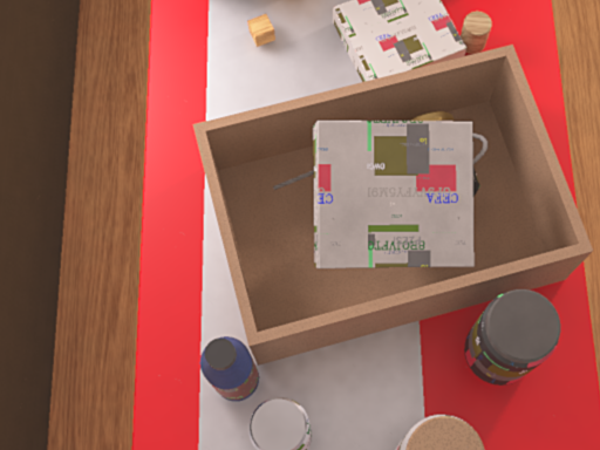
If I'm looking through this camera, how far away is the box seen at (397, 29) (m)?
~1.120 meters
If I'm looking through this camera, how far away is the cylinder seen at (476, 32) (m)?
~1.104 meters
If I'm looking through this camera, how far away is the jar seen at (512, 336) (m)?
~0.880 meters
If I'm looking through this camera, how far away is point (367, 324) (m)?
~0.975 meters
If I'm looking through this camera, how far away is point (261, 336) (m)?
~0.918 meters
If I'm looking through this camera, how far away is point (327, 435) (m)?
~1.001 meters
